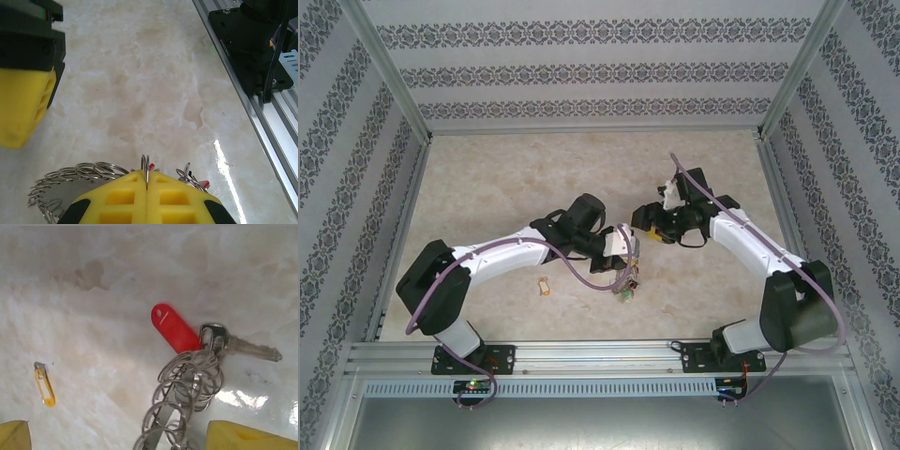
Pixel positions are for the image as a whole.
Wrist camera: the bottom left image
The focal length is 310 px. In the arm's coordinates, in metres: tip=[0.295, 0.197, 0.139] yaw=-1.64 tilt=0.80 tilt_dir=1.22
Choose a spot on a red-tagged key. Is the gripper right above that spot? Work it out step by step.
Red-tagged key: pixel (174, 328)
Where the gripper would land: (268, 340)
Gap right in the image ≈ -0.063 m
Gap up in the image ≈ -0.003 m
Image right, in the arm's axes = (cos(yaw), sin(yaw)) = (cos(-1.64), sin(-1.64)) = (-0.069, -0.998)
Image up, in the arm's axes = (-sin(yaw), cos(yaw)) = (0.998, -0.069)
Move = gap right · image right + gap up · image up = -0.063 · (-0.069, -0.998) + (-0.003) · (0.998, -0.069) = (0.001, 0.063) m
New position = tip + move = (0.295, 0.197) + (0.001, 0.063) = (0.296, 0.260) m
Distance to move = √(0.001² + 0.063²) = 0.063 m
Lined up (within 0.02 m)? 0.063 ≥ 0.02, so no
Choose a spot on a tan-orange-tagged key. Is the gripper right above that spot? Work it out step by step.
Tan-orange-tagged key: pixel (45, 385)
Where the gripper would land: (268, 340)
Gap right in the image ≈ -0.240 m
Gap up in the image ≈ -0.109 m
Image right, in the arm's axes = (cos(yaw), sin(yaw)) = (cos(-1.64), sin(-1.64)) = (-0.069, -0.998)
Image up, in the arm's axes = (-sin(yaw), cos(yaw)) = (0.998, -0.069)
Move = gap right · image right + gap up · image up = -0.240 · (-0.069, -0.998) + (-0.109) · (0.998, -0.069) = (-0.092, 0.247) m
New position = tip + move = (0.295, 0.197) + (-0.092, 0.247) = (0.203, 0.444) m
Distance to move = √((-0.092)² + 0.247²) = 0.264 m
Lined up (within 0.02 m)? 0.264 ≥ 0.02, so no
